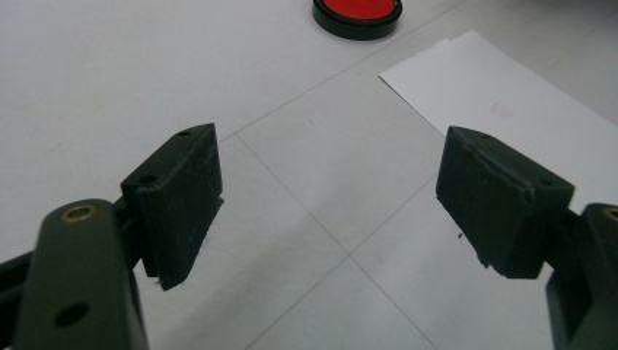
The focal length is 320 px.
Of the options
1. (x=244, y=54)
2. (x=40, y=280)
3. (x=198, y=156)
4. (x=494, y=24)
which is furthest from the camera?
(x=494, y=24)

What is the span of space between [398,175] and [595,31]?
24.5 cm

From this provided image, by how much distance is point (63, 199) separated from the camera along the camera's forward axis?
0.153m

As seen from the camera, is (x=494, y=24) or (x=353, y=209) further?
(x=494, y=24)

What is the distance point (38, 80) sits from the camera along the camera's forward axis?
7.53 inches

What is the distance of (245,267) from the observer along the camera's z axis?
0.469 ft

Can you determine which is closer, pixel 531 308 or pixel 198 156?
pixel 198 156

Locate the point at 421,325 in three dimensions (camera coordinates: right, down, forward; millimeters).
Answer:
(49, 65, 136)

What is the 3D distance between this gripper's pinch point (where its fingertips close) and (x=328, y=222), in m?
0.058

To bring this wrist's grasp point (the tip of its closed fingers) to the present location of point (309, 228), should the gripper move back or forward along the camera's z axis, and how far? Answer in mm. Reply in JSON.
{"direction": "forward", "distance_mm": 48}

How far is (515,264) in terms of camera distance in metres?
0.079

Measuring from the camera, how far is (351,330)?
133 millimetres

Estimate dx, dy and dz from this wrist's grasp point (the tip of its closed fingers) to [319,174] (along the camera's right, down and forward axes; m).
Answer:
(0.001, 0.004, 0.064)

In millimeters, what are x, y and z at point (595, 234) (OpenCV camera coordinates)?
(57, 12, 62)

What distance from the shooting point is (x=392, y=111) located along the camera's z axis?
0.659ft

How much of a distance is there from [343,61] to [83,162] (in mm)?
170

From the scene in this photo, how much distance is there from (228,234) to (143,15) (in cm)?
18.8

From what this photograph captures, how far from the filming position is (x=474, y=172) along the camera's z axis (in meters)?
0.090

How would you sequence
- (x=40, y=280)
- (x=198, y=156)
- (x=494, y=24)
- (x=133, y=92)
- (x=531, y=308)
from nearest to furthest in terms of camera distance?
(x=40, y=280), (x=198, y=156), (x=531, y=308), (x=133, y=92), (x=494, y=24)

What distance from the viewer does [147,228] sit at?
0.242 feet

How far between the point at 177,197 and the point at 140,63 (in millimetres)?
169

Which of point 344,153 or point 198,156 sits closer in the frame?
point 198,156

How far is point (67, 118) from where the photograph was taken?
0.585 feet

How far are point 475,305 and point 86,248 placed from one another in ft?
0.492

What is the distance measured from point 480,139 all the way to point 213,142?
0.083 metres

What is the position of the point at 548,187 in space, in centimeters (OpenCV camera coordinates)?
(5.4, 0.3, 7.1)

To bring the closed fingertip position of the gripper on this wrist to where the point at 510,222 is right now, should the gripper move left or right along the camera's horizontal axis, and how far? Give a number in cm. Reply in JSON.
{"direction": "right", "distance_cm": 4.5}
